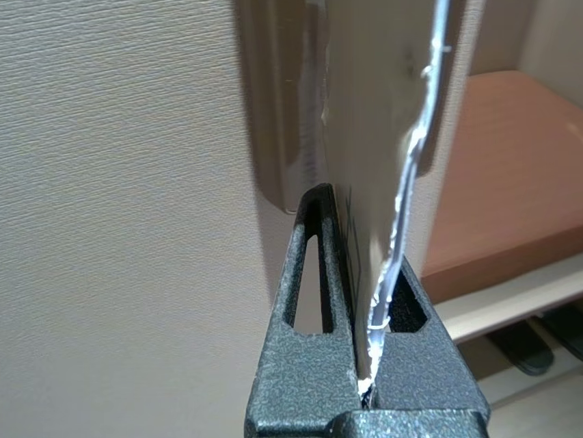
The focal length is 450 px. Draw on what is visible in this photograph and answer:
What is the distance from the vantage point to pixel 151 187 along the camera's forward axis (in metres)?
0.176

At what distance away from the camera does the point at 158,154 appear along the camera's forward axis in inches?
6.61

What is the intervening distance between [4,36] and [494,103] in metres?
0.884

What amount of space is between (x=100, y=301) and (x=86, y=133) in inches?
3.39

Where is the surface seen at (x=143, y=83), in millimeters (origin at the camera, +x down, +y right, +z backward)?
(-45, -49, -149)

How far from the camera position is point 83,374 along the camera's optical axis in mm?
232

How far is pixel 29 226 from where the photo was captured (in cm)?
16.7

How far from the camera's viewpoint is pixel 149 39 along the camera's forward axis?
0.463 feet

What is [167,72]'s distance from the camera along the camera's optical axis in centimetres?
15.0

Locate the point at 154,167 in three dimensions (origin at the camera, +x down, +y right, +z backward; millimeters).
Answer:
(-20, -52, -171)

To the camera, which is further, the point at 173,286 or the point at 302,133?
the point at 173,286

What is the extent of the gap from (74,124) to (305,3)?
0.085 m

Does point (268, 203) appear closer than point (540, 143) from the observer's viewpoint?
Yes

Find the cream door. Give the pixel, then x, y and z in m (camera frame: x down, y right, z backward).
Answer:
(30,170), at (-0.017, -0.090, -0.154)

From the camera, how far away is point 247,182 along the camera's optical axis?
19.1cm

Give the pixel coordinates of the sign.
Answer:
(378,135)

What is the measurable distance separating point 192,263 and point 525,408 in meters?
0.982

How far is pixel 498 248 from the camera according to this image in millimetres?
597

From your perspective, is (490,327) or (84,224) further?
(490,327)
